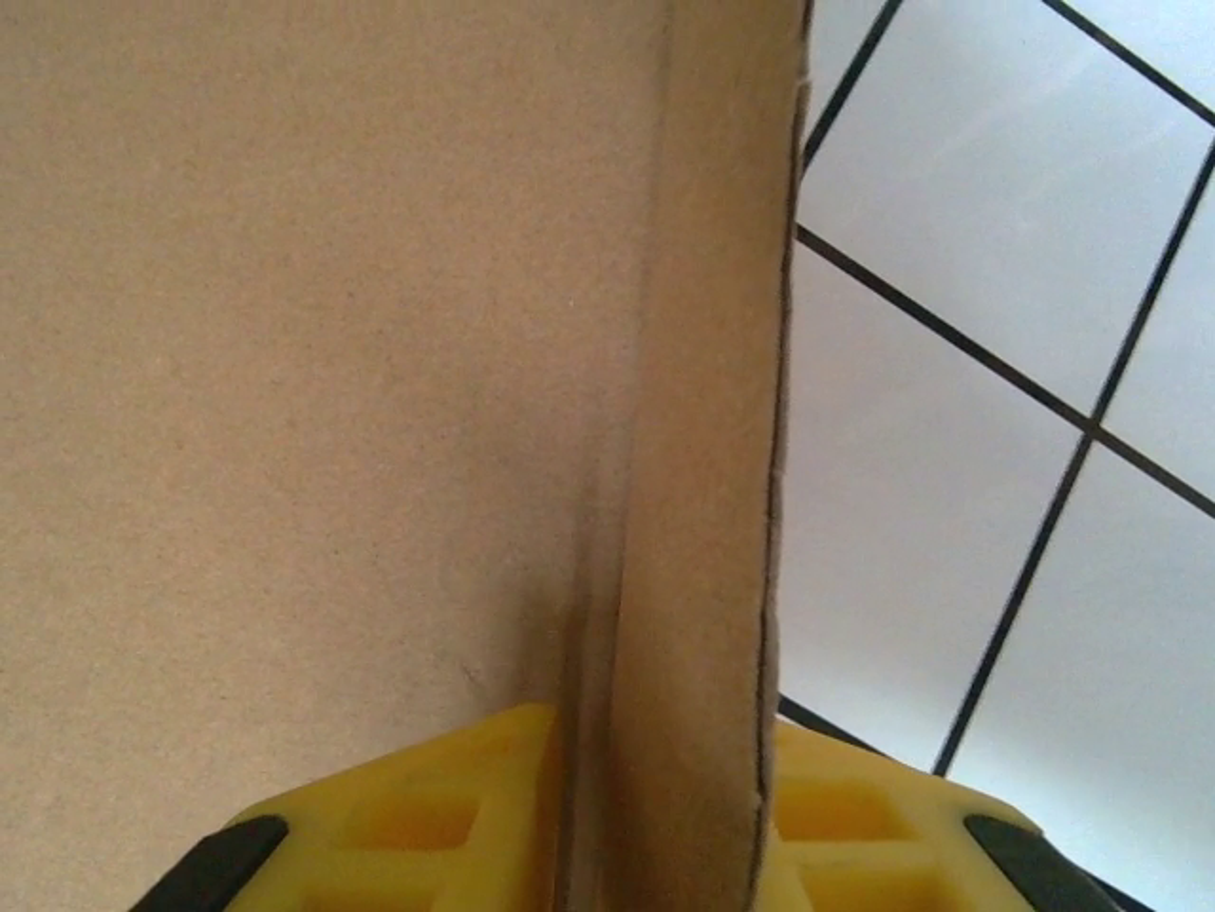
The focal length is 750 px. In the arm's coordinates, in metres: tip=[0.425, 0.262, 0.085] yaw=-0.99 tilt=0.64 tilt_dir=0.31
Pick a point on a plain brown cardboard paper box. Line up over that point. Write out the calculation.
Plain brown cardboard paper box: pixel (448, 432)
Spot straight below the gripper: (558, 674)
Offset right in the image: about -0.023 m
Offset up in the image: about 0.049 m
Image right, in the arm's axes = (cos(yaw), sin(yaw)) = (cos(-0.99), sin(-0.99)) = (0.549, -0.836)
Image up, in the arm's axes = (-sin(yaw), cos(yaw)) = (0.836, 0.549)
Move = offset right * image right + offset up * image up = -0.023 * (0.549, -0.836) + 0.049 * (0.836, 0.549) = (0.028, 0.046) m
New position = tip + move = (0.425, 0.262) + (0.028, 0.046) = (0.453, 0.308) m
Distance to move = sqrt(0.028^2 + 0.046^2) = 0.054 m
Lined up already (within 0.02 m)? 0.054 >= 0.02, so no
